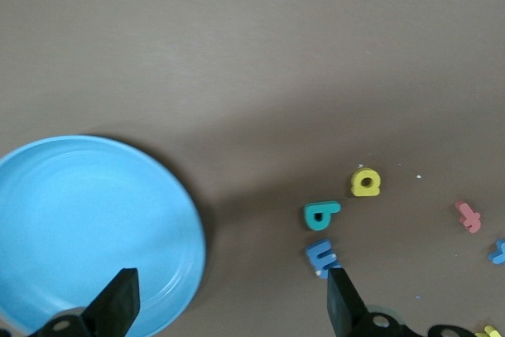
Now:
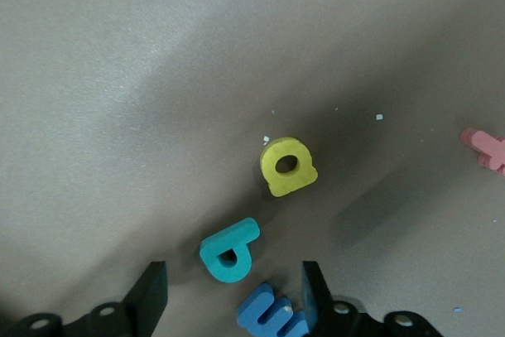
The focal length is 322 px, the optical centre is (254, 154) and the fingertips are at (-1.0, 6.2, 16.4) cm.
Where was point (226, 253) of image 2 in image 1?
[318, 213]
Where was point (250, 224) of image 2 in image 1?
[336, 204]
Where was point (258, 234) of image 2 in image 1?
[338, 211]
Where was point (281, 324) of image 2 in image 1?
[327, 262]
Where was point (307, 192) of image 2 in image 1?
[370, 200]
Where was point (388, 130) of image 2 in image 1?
[420, 185]
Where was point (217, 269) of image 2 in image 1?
[309, 220]
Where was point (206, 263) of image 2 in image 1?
[305, 215]
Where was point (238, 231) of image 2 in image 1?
[328, 205]
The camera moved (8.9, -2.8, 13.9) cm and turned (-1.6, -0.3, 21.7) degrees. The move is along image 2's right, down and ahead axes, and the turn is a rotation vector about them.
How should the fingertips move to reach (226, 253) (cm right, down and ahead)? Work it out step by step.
Same point in image 1: (318, 213)
Lens distortion: small
With the camera's turn undone = (318, 213) rotated by (1.6, 0.3, -21.7) degrees = (335, 176)
Disparity in x = 335 - 226 = 109 px
Pixels from centre = 335 - 254 = 81 px
Depth = (focal length * move right - pixels from centre * move ahead) / disparity = (322 * 8.9 - 81 * 13.9) / 109 = (2865.8 - 1125.9) / 109 = 1739.9 / 109 = 16.0 cm
Right of the camera = (x - centre x) * depth / focal length = (226 - 254) * 16.0 / 322 = -1.4 cm
Down from the camera = (y - centre y) * depth / focal length = (253 - 154) * 16.0 / 322 = 4.9 cm
Offset = (right, down, depth) - fingertips = (-1.4, 4.9, 16.0) - (-1.0, 6.2, 16.4) = (-0.4, -1.3, -0.4) cm
Between the fingers? maybe
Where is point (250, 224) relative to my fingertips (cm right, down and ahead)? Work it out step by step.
Same point in image 1: (336, 204)
Lens distortion: small
With the camera's turn undone = (336, 204) rotated by (1.6, 0.3, -21.7) degrees = (349, 161)
Disparity in x = 349 - 250 = 99 px
Pixels from centre = 349 - 254 = 95 px
Depth = (focal length * move right - pixels from centre * move ahead) / disparity = (322 * 8.9 - 95 * 13.9) / 99 = (2865.8 - 1320.5) / 99 = 1545.3 / 99 = 15.6 cm
Right of the camera = (x - centre x) * depth / focal length = (250 - 254) * 15.6 / 322 = -0.2 cm
Down from the camera = (y - centre y) * depth / focal length = (224 - 154) * 15.6 / 322 = 3.4 cm
Offset = (right, down, depth) - fingertips = (-0.2, 3.4, 15.6) - (-1.0, 6.2, 16.4) = (0.8, -2.8, -0.8) cm
Between the fingers? no
